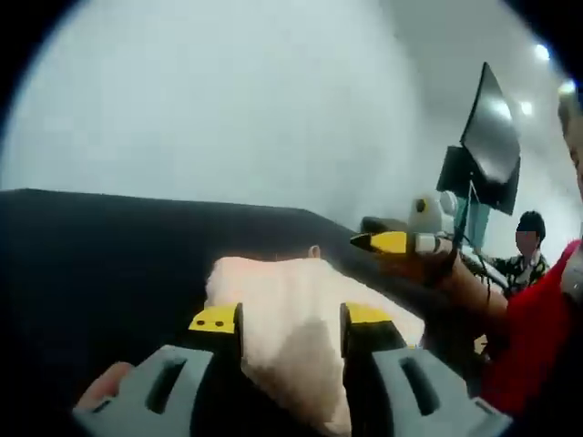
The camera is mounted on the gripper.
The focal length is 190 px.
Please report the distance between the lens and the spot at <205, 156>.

Close to 0.431 metres.

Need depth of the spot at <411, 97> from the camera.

Around 0.983 metres.

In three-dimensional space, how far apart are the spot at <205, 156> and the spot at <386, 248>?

Straight line: 0.447 metres.

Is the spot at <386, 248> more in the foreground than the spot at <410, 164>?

yes

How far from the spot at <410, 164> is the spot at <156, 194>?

1.642 metres

